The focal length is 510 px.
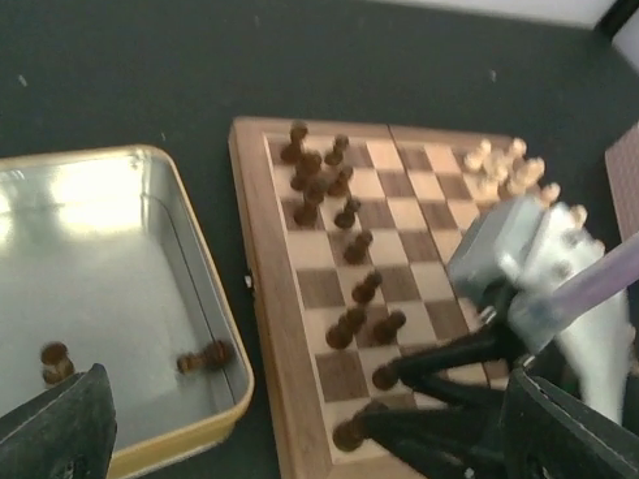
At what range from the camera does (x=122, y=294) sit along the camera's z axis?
32.5 cm

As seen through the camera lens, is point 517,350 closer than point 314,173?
Yes

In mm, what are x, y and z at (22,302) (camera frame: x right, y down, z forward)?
(-179, 38, 302)

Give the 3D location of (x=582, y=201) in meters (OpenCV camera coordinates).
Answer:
(0.275, -0.040, 0.538)

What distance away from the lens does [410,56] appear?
59.6 cm

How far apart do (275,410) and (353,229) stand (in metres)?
0.144

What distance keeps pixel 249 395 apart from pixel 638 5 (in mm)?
916

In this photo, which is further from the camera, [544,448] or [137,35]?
[137,35]

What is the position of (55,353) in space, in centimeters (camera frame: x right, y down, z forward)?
(-13.7, 5.9, 26.1)

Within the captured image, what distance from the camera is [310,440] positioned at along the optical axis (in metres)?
0.289

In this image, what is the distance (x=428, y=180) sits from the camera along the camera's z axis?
0.442 m

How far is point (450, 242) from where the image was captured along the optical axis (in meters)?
0.408

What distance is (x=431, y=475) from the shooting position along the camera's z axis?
0.732 ft

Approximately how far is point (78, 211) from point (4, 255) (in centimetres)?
5.4

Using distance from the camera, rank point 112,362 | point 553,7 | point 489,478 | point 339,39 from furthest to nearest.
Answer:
1. point 553,7
2. point 339,39
3. point 112,362
4. point 489,478

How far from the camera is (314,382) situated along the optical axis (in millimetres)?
309

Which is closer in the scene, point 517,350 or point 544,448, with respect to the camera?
point 544,448

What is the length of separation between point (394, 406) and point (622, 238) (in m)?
0.347

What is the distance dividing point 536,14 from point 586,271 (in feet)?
2.711

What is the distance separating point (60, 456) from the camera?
76 millimetres

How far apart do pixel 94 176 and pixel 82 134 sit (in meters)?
0.079

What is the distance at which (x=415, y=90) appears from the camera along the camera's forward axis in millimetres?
558

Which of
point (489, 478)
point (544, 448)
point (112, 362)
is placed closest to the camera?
point (544, 448)
